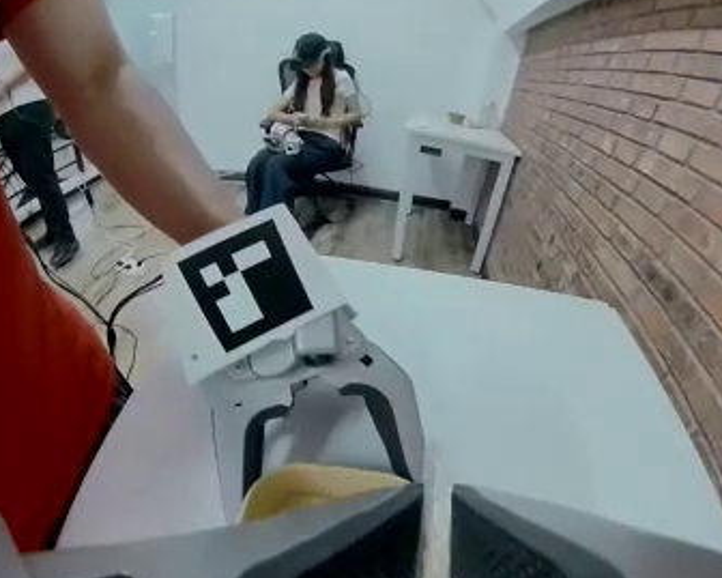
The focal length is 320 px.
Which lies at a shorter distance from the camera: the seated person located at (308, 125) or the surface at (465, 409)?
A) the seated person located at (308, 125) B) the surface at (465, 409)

B

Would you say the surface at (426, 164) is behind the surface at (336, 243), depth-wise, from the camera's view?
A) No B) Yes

B

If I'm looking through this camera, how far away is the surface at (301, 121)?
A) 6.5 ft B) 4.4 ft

A

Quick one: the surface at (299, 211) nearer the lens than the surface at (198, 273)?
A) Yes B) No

B

